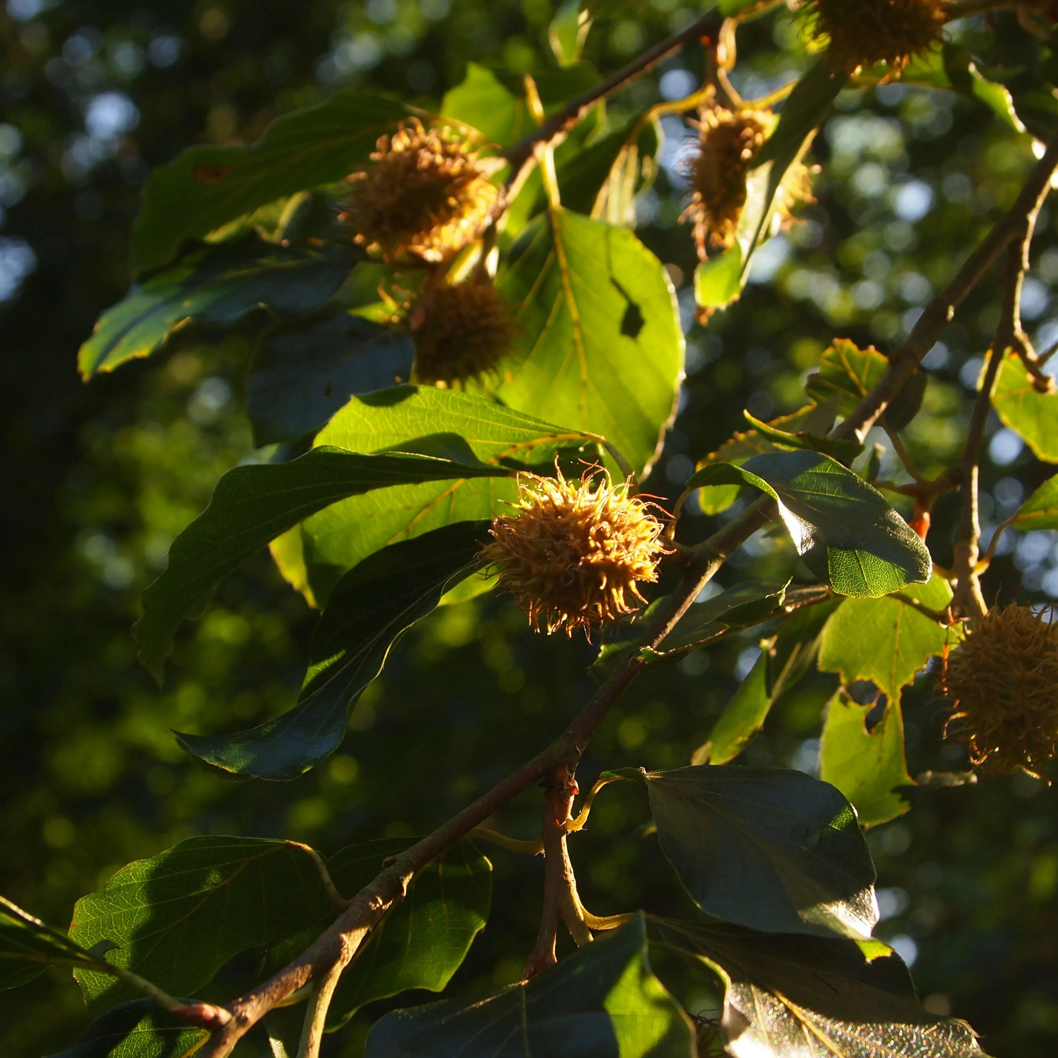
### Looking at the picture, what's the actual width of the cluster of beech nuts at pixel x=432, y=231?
~0.023 m.

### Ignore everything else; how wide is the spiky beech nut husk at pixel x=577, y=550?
~0.026 m.

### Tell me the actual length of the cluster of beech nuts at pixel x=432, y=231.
~0.047 m.

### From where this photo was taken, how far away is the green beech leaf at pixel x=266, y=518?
~0.230 m.

